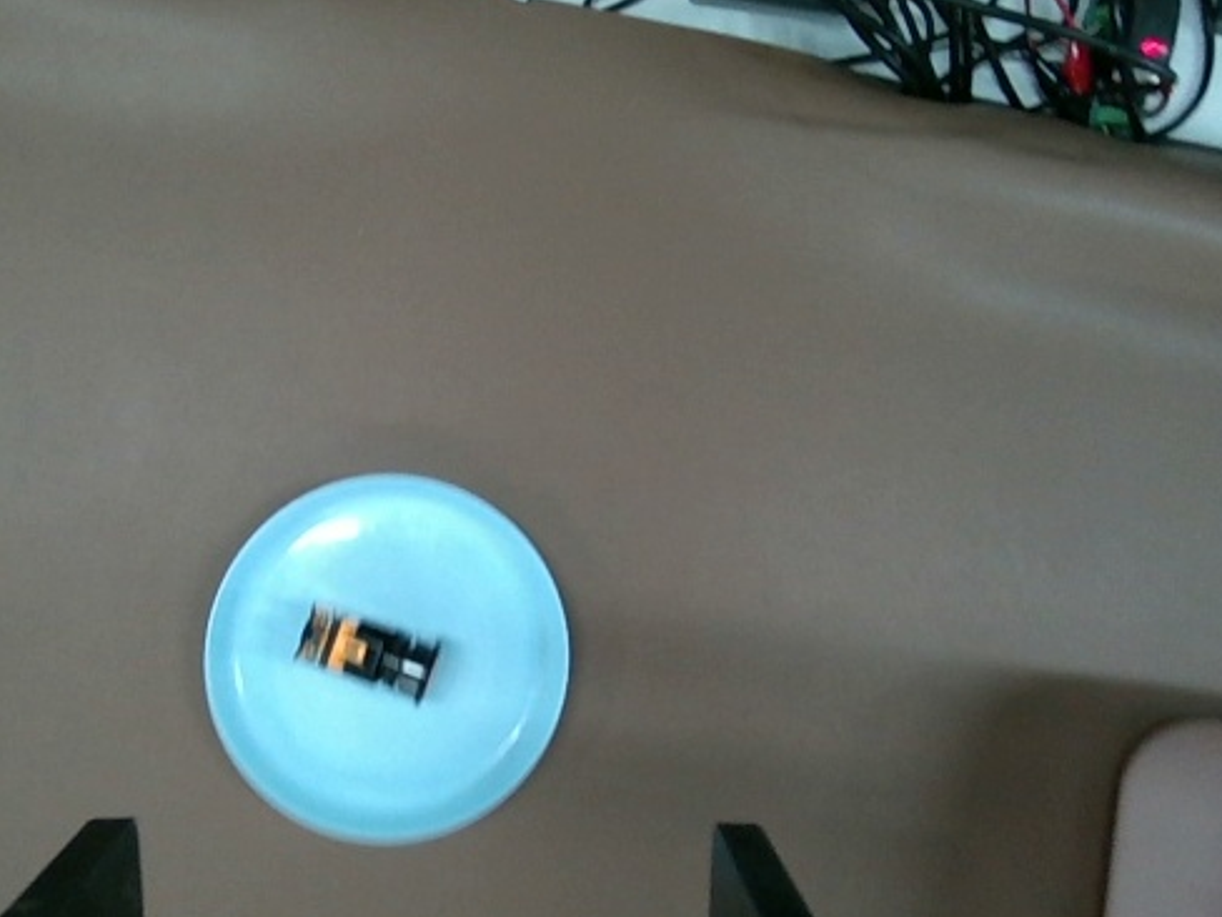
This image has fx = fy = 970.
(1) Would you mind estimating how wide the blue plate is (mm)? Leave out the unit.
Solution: 186
